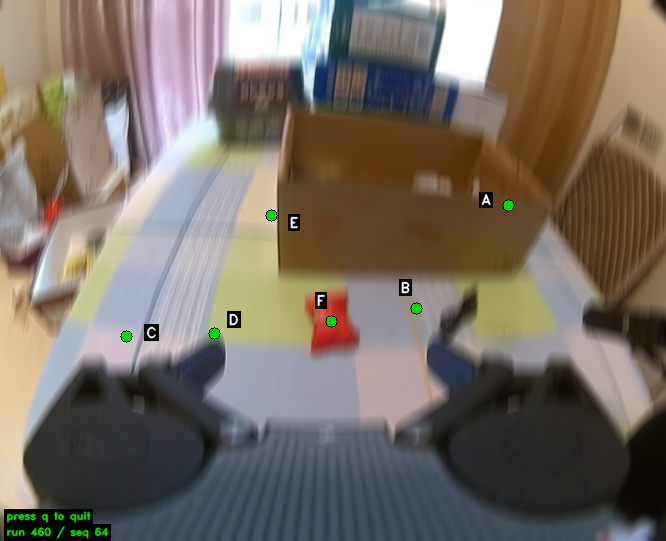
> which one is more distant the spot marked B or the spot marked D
the spot marked B
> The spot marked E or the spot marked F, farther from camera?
the spot marked E
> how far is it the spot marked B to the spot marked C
32.4 cm
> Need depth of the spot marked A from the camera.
30.1 cm
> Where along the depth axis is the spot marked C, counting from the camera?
27.3 cm
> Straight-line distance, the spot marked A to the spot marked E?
31.4 cm
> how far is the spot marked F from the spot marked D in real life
11.8 cm
